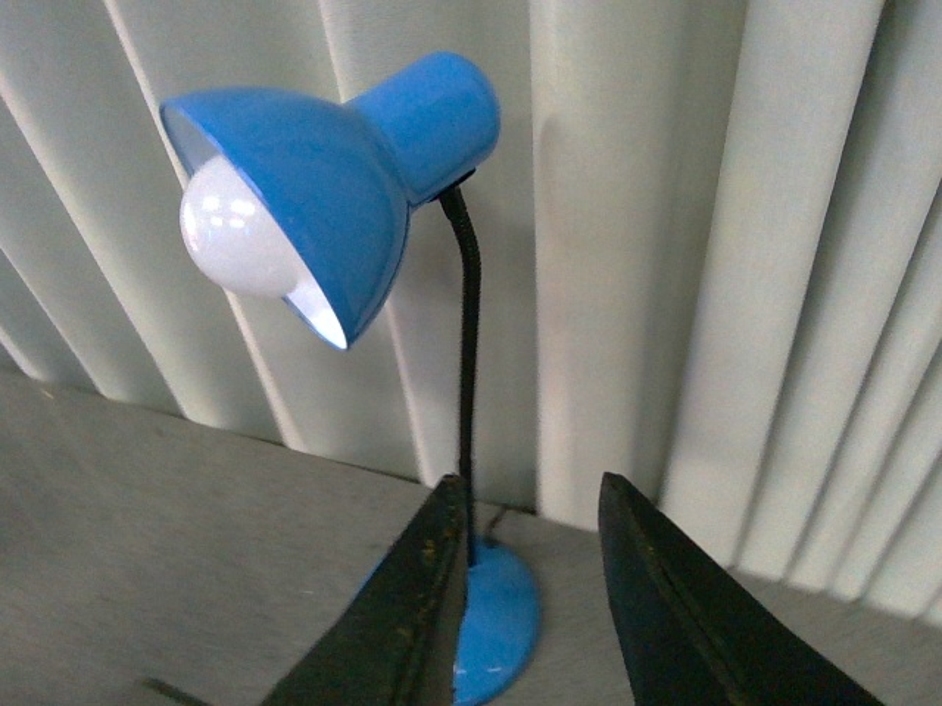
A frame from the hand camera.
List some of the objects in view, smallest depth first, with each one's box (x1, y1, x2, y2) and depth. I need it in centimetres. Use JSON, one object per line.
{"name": "blue desk lamp", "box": [160, 53, 539, 705], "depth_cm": 17.4}
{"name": "white curtain", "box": [0, 0, 942, 625], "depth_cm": 32.7}

